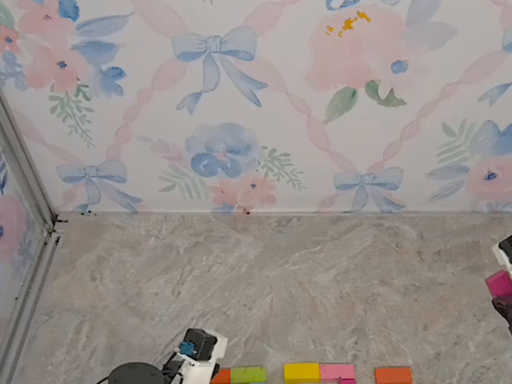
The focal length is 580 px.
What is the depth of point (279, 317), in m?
1.078
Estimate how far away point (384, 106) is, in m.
1.077
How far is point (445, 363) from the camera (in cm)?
101.7
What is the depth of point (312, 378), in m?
0.988
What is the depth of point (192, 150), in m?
1.151
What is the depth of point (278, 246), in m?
1.190
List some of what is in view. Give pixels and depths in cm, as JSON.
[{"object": "pink block", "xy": [330, 372], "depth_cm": 99.1}, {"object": "green block", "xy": [240, 376], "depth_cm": 98.3}, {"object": "yellow block", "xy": [293, 372], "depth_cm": 98.7}]
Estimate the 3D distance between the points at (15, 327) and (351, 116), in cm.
76.2
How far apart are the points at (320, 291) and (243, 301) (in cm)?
14.9
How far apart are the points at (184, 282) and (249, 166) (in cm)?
27.1
